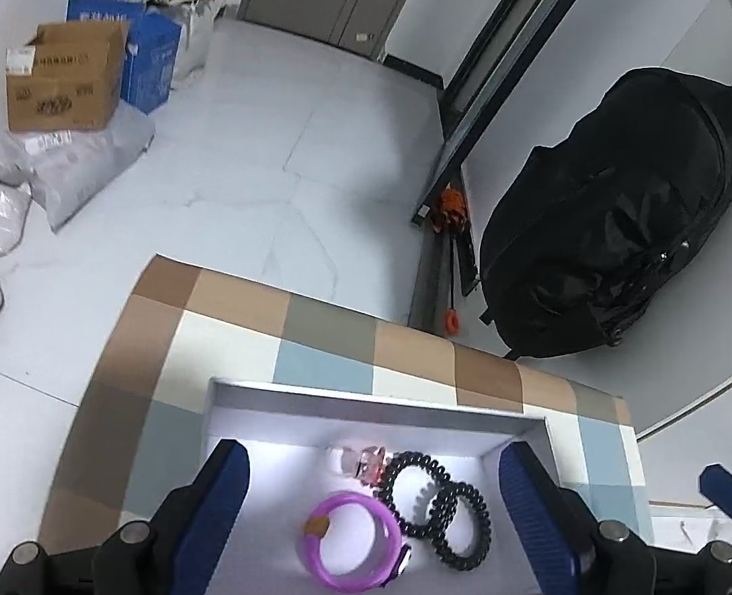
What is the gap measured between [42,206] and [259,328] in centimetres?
83.2

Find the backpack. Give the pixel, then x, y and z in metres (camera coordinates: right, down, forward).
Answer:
[622,216], at (0.277, -0.096, 0.385)

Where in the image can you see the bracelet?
(353, 542)

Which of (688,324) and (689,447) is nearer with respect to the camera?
(688,324)

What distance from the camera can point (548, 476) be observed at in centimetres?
8.5

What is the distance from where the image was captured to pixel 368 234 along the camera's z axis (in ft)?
3.458

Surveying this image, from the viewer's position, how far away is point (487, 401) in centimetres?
28.8

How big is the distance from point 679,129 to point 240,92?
4.494 feet

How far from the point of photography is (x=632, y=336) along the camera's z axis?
1.596 ft

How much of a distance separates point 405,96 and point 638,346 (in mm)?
1763

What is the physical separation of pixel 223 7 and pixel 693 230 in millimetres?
2442

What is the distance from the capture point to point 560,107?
84.1cm

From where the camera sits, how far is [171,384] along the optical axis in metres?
0.205

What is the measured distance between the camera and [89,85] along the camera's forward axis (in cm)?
65.1

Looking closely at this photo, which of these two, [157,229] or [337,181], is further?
[337,181]

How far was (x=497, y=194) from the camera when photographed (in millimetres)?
1048

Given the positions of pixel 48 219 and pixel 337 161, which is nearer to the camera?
pixel 48 219

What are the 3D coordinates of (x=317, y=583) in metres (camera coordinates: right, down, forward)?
(-0.024, 0.138, 0.166)

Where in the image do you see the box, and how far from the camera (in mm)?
(265,418), 183 mm

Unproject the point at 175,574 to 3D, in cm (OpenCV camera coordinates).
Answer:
(-3.4, 4.7, 5.5)

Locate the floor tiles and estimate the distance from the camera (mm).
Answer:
[319, 155], 1208 mm
